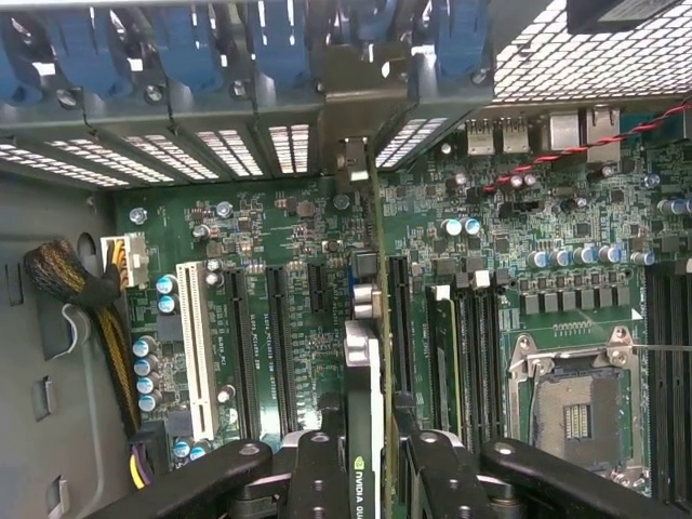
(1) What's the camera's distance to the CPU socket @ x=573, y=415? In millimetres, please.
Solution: 233 mm.
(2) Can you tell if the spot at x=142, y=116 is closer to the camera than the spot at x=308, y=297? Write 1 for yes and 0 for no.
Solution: 1
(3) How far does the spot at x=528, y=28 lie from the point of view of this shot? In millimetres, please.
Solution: 115 mm or so.
